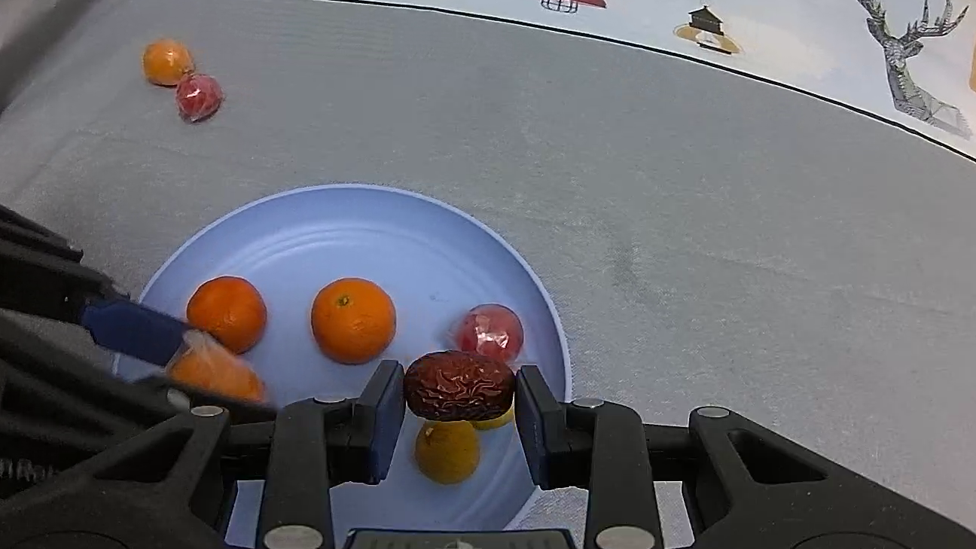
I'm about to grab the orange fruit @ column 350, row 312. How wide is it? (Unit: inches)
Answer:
Somewhere near 1.4 in.
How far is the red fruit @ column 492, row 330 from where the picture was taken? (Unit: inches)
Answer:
Its depth is about 9.2 in.
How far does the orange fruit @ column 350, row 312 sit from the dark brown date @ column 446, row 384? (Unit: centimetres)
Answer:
Roughly 10.4 cm.
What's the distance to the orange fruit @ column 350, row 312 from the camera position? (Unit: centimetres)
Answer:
23.2 cm.
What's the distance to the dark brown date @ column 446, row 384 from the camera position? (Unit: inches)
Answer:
Roughly 5.4 in.
